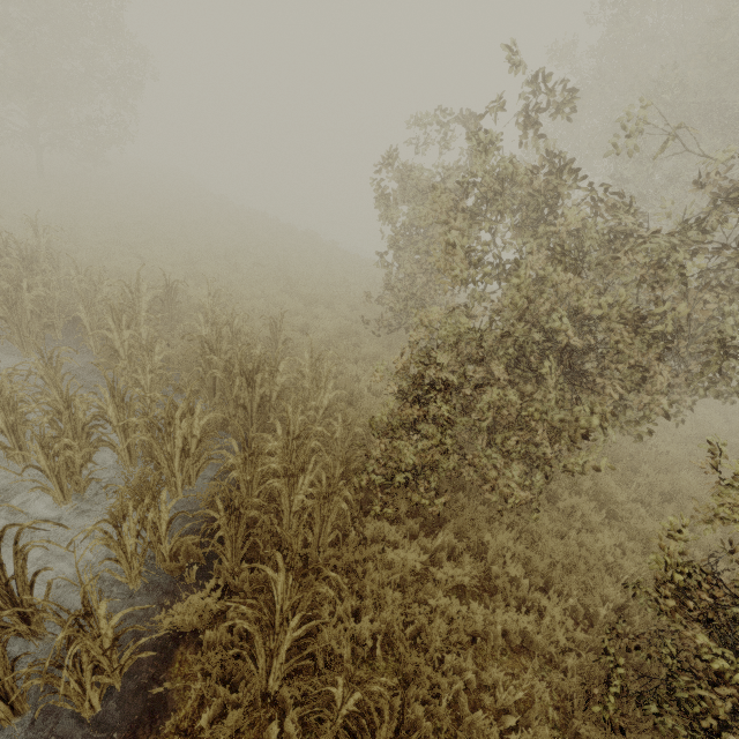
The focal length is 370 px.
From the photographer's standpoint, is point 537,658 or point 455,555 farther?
point 455,555

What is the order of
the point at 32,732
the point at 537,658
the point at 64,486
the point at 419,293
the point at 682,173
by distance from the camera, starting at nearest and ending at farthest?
the point at 32,732, the point at 537,658, the point at 64,486, the point at 419,293, the point at 682,173

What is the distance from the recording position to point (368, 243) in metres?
29.3

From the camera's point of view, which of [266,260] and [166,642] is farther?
[266,260]

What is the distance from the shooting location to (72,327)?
9008 mm

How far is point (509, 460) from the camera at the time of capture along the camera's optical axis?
5.43 meters

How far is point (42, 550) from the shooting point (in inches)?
180

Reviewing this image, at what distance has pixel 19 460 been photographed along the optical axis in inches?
213

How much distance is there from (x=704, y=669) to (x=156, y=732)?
4606 millimetres

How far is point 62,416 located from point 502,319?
20.1 ft

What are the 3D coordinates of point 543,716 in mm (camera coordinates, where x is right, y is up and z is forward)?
(1875, -3743, 3986)

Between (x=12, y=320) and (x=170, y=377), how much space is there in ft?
10.4

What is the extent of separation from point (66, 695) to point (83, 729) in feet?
1.78

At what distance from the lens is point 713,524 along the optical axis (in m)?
2.74

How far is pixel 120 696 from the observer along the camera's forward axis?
3494mm

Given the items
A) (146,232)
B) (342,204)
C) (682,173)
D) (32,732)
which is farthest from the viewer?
(342,204)

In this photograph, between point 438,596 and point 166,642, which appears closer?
point 166,642

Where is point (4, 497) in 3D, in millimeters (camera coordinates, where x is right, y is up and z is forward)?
(-5015, -1751, 5070)

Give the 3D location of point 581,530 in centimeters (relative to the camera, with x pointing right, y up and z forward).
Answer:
(356, -271, 621)

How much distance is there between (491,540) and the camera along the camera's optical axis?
5.19 metres

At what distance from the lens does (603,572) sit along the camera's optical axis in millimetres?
5348

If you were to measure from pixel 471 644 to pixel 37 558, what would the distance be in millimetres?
5365
